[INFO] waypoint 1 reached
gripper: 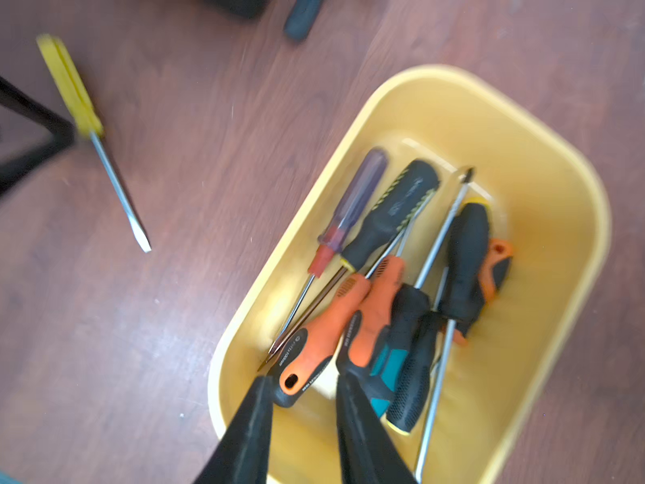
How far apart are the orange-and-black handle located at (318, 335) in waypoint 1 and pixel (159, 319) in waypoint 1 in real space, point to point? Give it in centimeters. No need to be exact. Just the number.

12

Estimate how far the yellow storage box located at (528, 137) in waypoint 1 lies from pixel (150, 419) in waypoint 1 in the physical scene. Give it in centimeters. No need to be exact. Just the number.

32

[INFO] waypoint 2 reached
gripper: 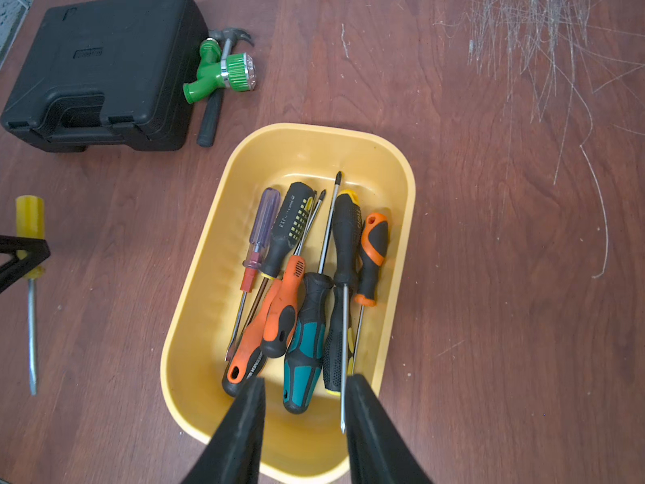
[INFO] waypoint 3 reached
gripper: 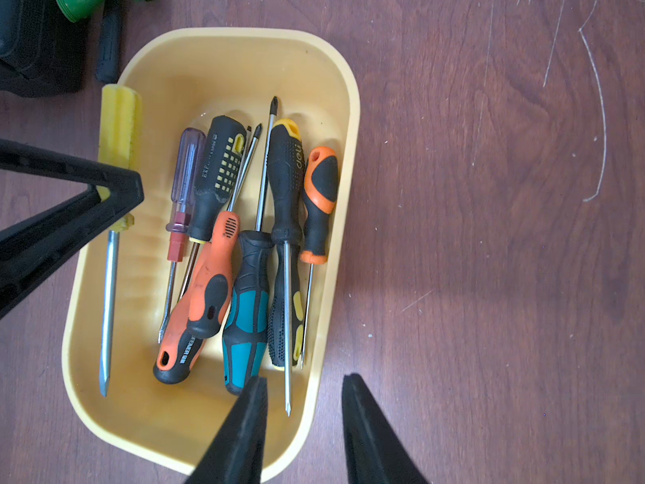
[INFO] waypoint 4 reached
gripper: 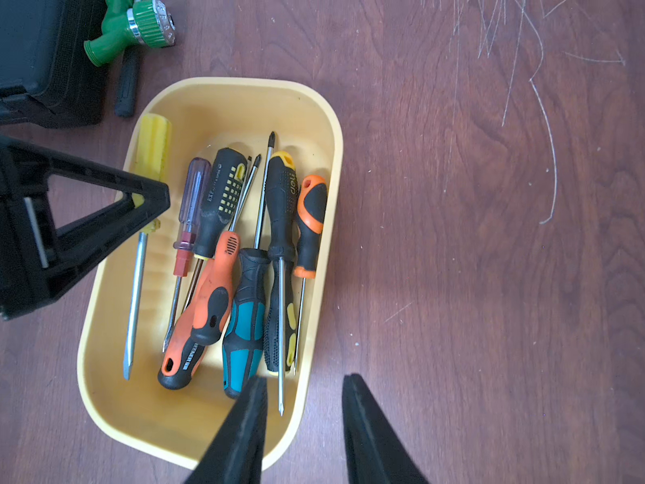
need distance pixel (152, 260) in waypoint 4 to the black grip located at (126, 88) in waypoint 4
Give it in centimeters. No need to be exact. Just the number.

18

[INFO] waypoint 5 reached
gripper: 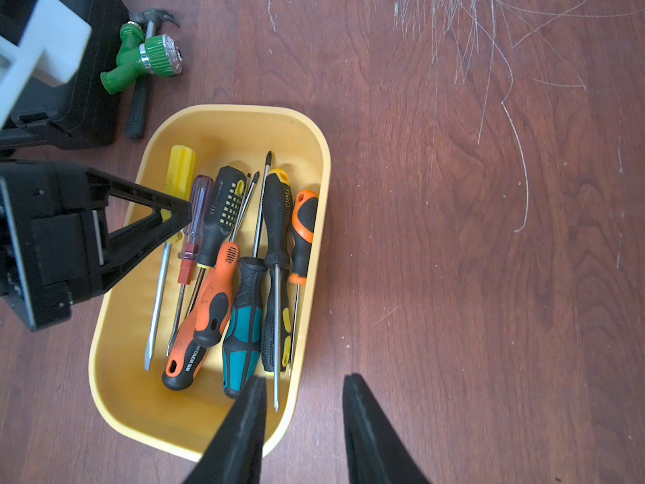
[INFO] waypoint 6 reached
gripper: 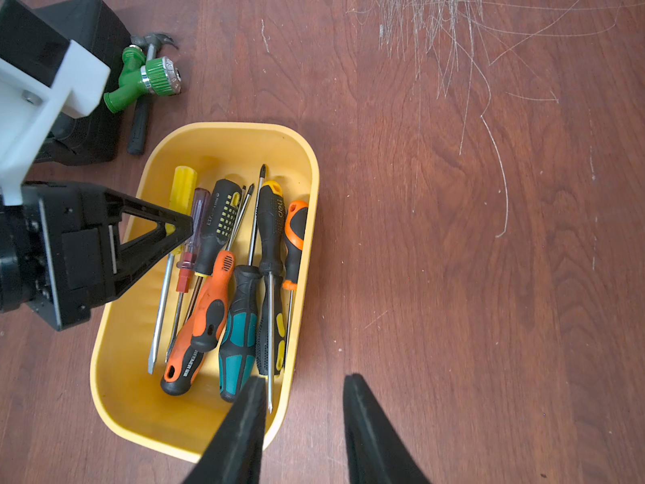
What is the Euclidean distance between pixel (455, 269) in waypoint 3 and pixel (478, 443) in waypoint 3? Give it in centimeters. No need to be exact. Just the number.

11

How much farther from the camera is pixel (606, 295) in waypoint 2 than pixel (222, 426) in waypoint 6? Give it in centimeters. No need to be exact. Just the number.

17

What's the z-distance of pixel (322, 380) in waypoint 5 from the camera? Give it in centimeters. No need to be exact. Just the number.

24

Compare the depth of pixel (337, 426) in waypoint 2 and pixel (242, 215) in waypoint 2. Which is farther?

pixel (242, 215) in waypoint 2

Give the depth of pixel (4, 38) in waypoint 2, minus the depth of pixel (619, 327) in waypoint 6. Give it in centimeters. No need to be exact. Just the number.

28

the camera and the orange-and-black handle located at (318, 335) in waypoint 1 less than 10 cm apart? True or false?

False.

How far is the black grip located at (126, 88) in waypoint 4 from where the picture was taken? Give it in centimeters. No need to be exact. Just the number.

27

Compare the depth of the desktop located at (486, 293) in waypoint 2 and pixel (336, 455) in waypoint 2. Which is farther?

desktop located at (486, 293) in waypoint 2

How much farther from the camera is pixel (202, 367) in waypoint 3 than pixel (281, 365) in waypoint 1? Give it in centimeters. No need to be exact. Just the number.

3

